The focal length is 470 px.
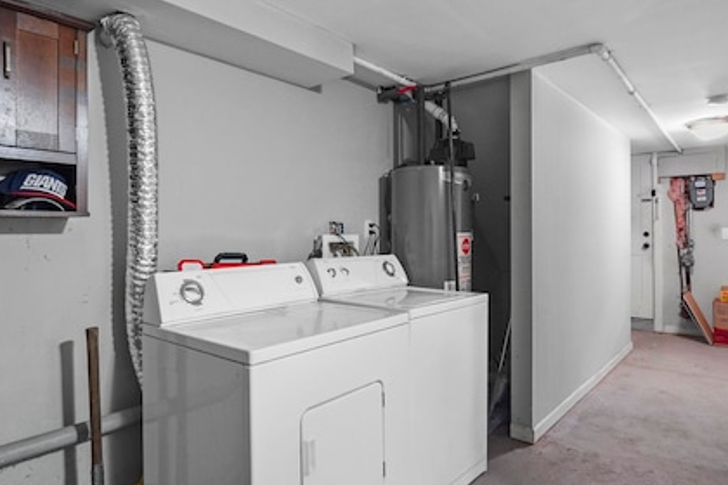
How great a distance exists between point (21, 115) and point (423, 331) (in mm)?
1705

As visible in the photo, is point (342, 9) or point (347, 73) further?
point (347, 73)

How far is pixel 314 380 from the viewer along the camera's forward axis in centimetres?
154

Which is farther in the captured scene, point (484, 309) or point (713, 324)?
point (713, 324)

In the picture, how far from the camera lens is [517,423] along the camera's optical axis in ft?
9.68

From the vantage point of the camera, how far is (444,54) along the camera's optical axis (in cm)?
265

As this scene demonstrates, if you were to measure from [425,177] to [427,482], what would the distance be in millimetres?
1691

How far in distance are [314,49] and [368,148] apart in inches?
39.1

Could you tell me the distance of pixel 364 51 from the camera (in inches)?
102

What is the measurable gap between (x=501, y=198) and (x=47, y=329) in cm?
270

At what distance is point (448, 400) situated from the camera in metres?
2.23

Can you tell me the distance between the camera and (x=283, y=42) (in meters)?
2.11

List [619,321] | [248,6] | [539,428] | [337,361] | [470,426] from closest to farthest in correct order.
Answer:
[337,361] < [248,6] < [470,426] < [539,428] < [619,321]

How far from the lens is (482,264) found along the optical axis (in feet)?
11.0

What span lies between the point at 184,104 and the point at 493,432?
265cm

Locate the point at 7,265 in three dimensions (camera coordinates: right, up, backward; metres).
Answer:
(-1.27, -0.08, -1.69)

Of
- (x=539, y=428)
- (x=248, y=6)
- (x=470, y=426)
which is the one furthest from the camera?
(x=539, y=428)

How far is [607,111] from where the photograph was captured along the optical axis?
3.89m

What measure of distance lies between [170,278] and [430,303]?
3.61 feet

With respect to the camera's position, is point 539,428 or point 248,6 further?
point 539,428

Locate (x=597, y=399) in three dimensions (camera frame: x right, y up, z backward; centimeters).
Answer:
(178, -119, -361)

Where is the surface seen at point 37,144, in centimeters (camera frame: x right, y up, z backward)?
(-112, 34, -161)

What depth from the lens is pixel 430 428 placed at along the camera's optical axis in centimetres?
213
